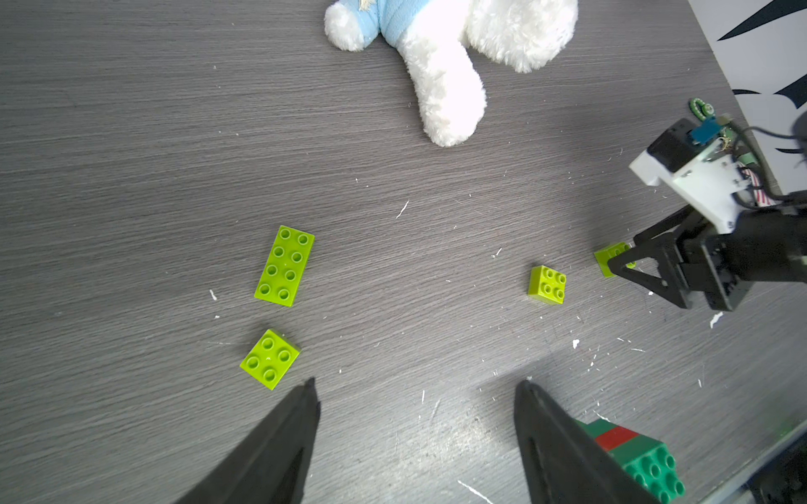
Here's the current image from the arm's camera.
I'm about to grab the square lime brick at pixel (270,358). How wide is it?
31 mm
How long would a straight line from the square lime brick at pixel (270,358) to the long lime brick at pixel (285,265) be?
73 mm
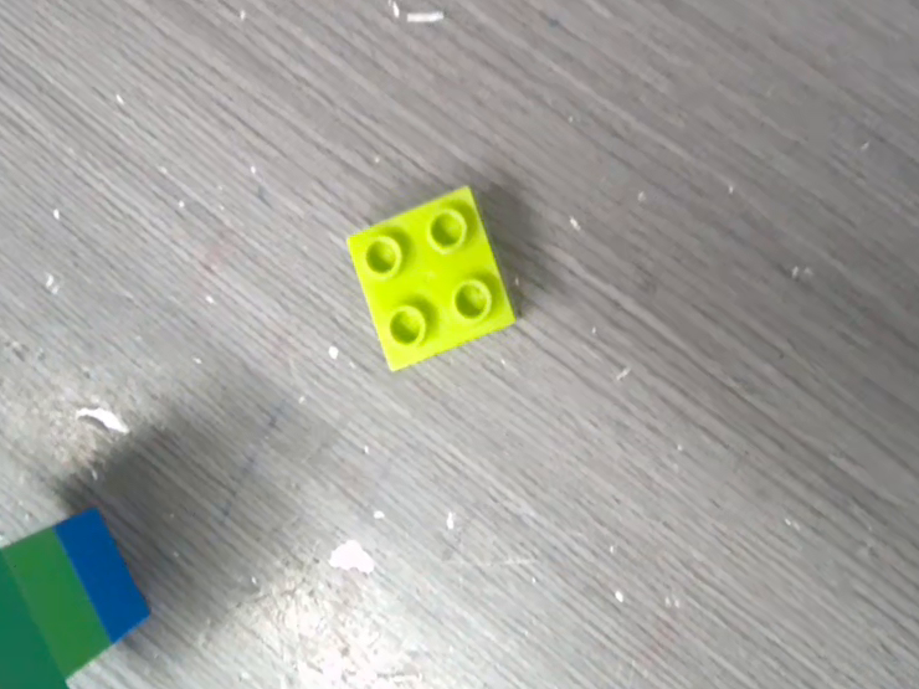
I'm about to grab the small lime brick. How wide is it?
31 mm
